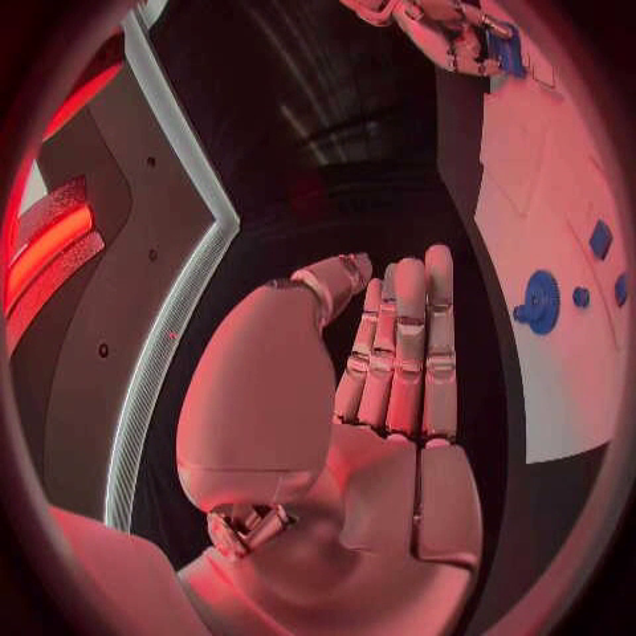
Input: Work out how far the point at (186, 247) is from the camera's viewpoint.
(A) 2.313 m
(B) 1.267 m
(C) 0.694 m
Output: B
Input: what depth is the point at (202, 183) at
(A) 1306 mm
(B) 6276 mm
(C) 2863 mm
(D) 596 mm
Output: A
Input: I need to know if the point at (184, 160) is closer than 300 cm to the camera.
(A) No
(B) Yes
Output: B
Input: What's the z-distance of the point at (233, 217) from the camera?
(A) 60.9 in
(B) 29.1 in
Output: A
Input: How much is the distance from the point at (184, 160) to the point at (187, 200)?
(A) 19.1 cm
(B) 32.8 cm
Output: B
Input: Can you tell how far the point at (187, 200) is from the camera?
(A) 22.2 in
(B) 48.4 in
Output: B
